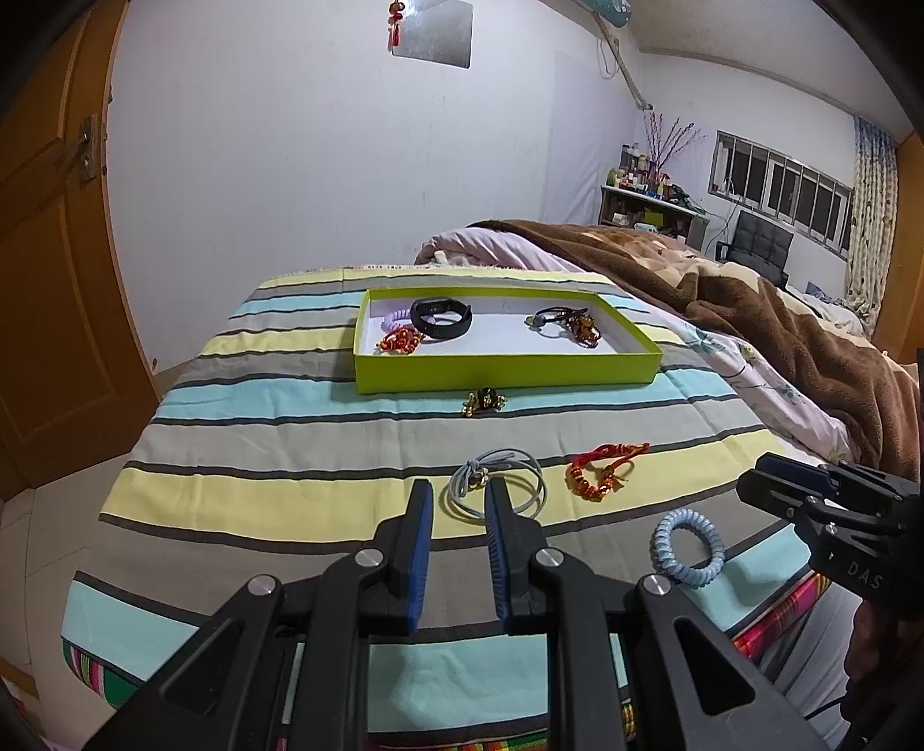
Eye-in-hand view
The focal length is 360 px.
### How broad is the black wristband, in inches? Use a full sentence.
In reality, the black wristband is 2.4 inches wide.

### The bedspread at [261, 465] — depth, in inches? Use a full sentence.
In camera coordinates, the bedspread at [261, 465] has a depth of 8.1 inches.

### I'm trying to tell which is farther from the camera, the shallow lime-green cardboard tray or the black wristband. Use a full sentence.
As for the shallow lime-green cardboard tray and the black wristband, the farther away is the black wristband.

